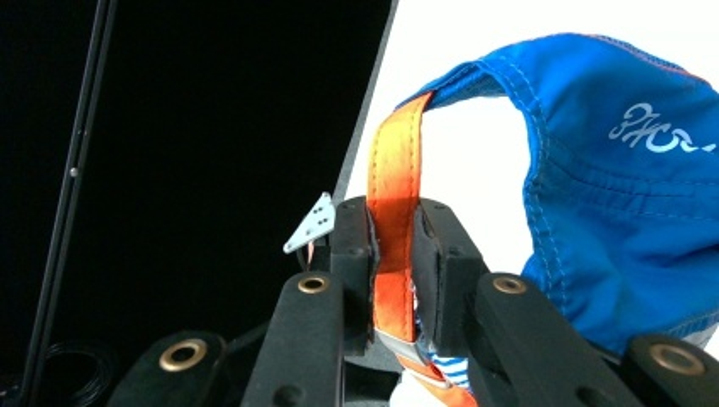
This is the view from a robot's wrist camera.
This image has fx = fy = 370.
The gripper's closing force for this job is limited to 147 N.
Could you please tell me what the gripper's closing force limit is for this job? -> The closing force is limited to 147 N.
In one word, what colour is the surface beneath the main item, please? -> White.
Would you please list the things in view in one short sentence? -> A blue cap with an orange strap, black gripper jaws, a white surface and a small pale triangular plate are in view.
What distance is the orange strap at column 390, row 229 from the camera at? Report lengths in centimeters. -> about 11.2 centimeters
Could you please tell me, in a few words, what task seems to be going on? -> Gripping a cap by its strap.
